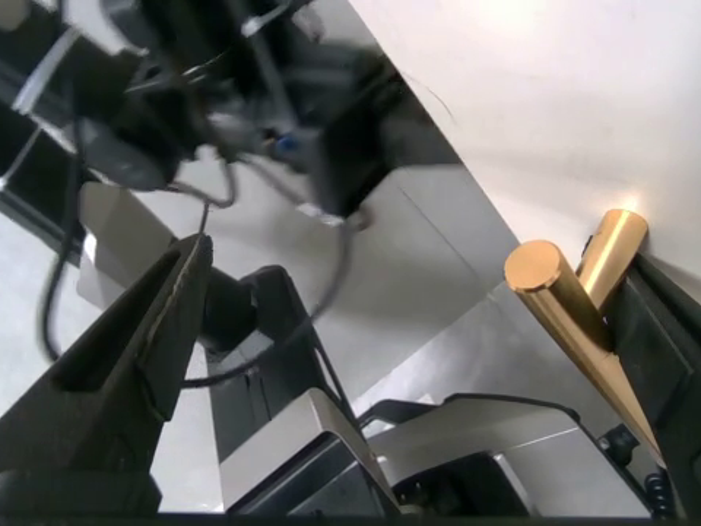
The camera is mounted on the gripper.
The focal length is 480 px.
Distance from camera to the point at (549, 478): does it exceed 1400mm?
no
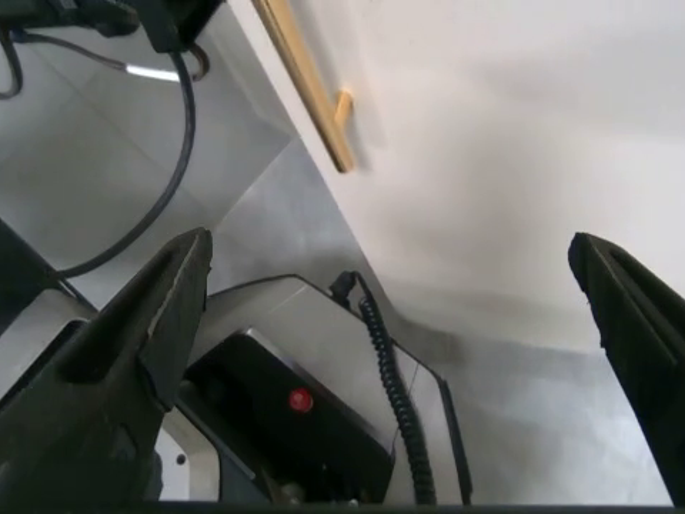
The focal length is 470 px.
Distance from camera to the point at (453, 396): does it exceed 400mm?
yes
